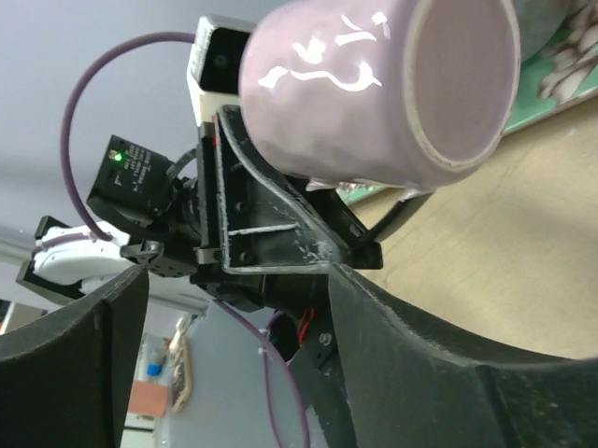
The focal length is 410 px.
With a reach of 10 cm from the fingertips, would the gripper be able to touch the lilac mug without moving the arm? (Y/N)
Y
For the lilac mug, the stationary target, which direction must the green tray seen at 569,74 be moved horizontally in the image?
left
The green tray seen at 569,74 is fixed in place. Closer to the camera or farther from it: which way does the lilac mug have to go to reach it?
farther
